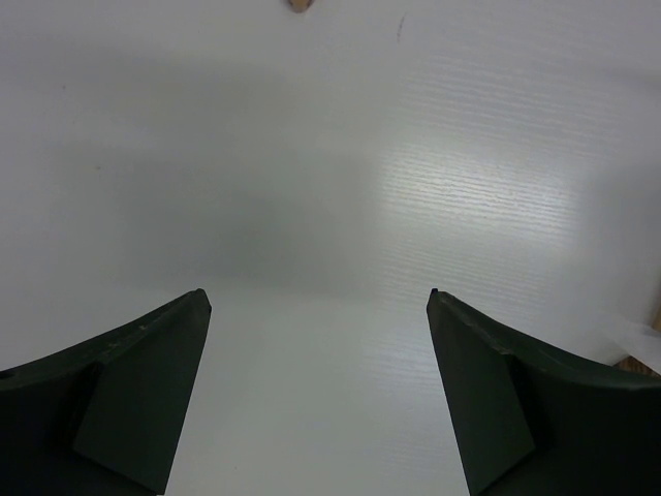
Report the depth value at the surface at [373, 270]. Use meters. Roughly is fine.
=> 0.28
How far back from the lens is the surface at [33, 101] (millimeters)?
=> 255
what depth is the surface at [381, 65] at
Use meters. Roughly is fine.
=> 0.25
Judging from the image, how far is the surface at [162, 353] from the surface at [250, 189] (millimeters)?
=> 172
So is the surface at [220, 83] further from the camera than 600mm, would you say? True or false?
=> false
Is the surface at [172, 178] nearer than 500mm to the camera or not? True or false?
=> true
